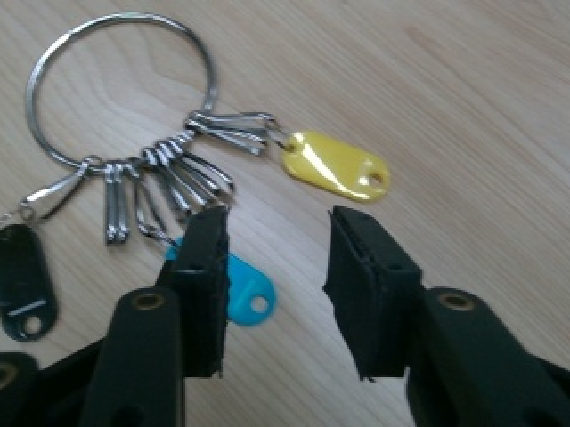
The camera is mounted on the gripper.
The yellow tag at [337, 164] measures 2cm across.
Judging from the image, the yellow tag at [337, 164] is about 5cm long.
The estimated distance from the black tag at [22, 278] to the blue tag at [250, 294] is 9cm.
